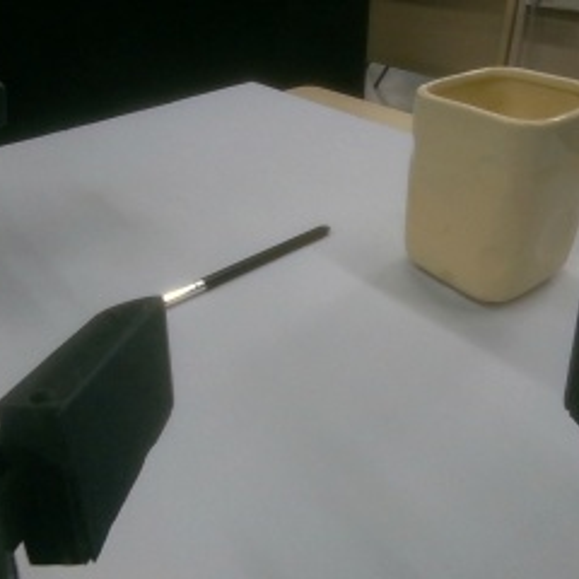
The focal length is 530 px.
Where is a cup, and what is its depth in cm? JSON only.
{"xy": [503, 179], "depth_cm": 25.2}
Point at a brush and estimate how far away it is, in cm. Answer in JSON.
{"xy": [249, 264], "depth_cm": 33.9}
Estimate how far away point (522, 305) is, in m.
0.303
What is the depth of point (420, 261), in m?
0.327
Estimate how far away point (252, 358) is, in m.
0.273
